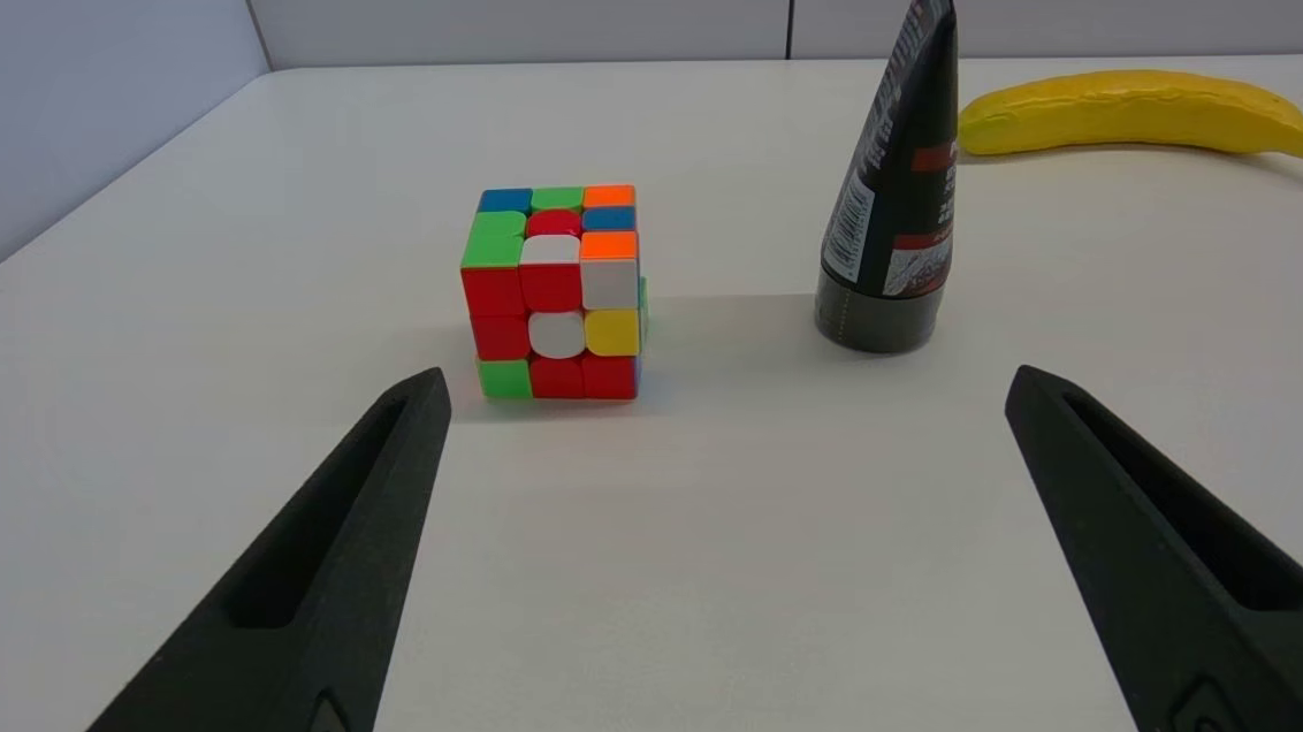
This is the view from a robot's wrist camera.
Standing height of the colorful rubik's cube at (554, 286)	6 cm
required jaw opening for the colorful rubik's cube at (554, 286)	6 cm
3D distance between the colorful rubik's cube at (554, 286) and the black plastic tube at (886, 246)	11 cm
